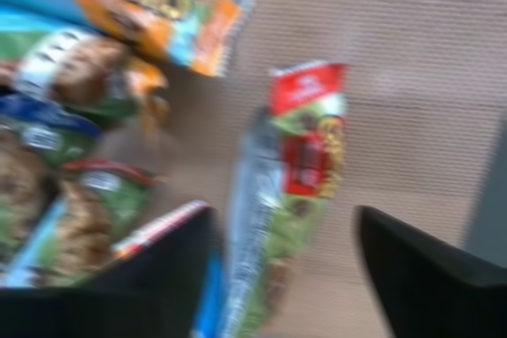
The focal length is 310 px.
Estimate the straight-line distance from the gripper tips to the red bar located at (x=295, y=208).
~1.0 cm
